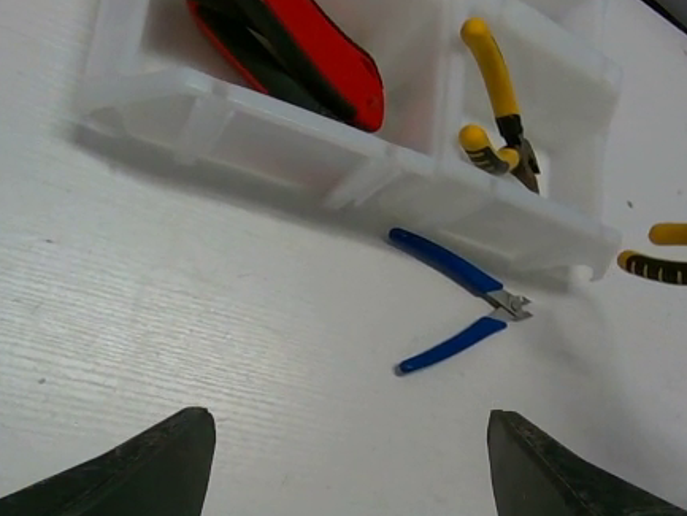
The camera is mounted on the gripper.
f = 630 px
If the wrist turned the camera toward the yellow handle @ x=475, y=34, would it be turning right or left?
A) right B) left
A) right
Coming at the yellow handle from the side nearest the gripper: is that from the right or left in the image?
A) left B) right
A) left
